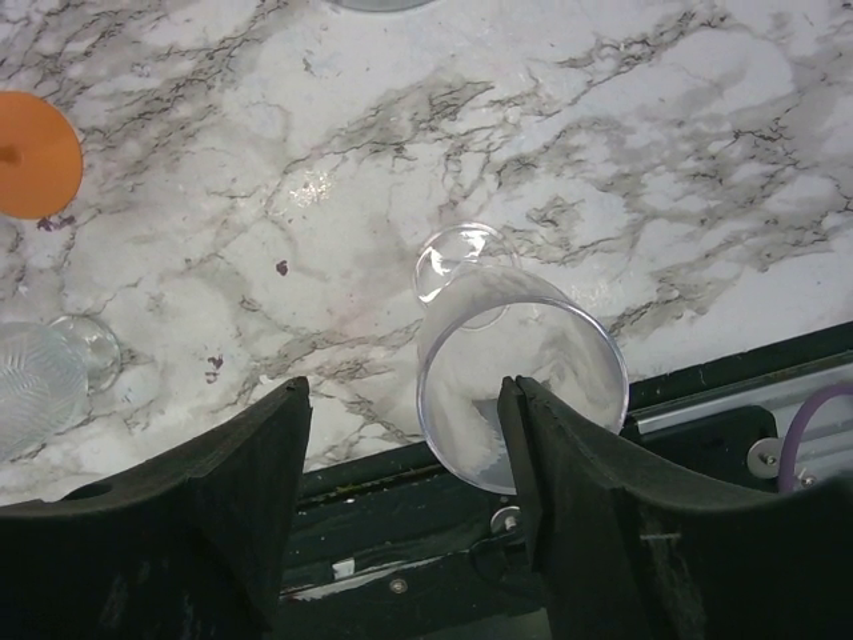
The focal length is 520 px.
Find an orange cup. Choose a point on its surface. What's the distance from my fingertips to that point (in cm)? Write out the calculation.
Where the fingertips would meet: at (410, 392), depth ≈ 14.9 cm
Orange cup: at (40, 147), depth ≈ 31.6 cm
Forward = object depth − fingertip depth = 31.6 − 14.9 = 16.7 cm
Right of the fingertips ≈ -23.3 cm
Down from the fingertips ≈ -12.7 cm
Straight-line distance = √(forward² + right² + down²) = √(16.7² + (-23.3)² + (-12.7)²) = 31.4 cm
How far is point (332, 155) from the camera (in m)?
0.320
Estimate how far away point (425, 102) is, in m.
0.314
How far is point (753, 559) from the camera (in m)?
0.045
